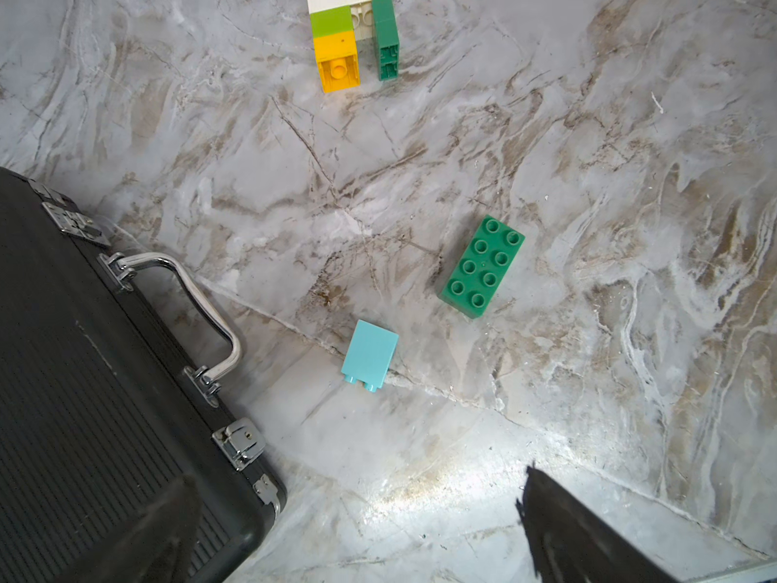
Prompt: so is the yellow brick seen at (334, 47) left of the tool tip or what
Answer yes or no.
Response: yes

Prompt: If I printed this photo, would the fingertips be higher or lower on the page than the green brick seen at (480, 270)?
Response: lower

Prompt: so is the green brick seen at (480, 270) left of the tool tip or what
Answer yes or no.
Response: no

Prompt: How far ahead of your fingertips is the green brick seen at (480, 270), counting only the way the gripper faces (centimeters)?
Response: 15.6 centimeters

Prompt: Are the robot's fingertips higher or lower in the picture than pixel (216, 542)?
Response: higher

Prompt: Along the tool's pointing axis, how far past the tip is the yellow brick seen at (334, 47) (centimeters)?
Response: 24.0 centimeters

